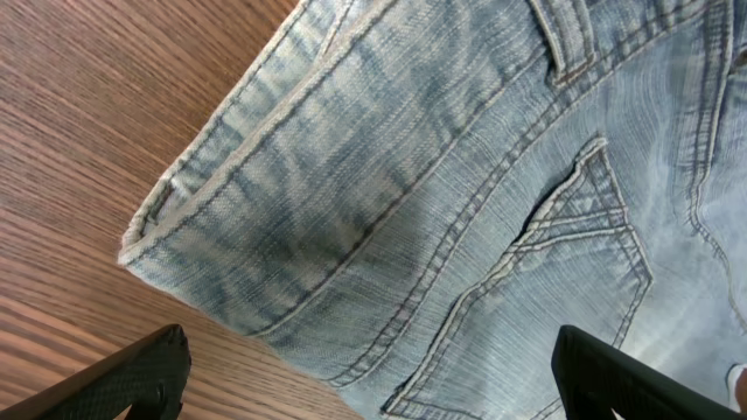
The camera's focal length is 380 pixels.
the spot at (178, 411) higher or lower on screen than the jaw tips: lower
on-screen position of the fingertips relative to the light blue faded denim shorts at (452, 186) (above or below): below
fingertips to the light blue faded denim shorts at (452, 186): 3.4 cm right; 1.0 cm up; 8.1 cm forward
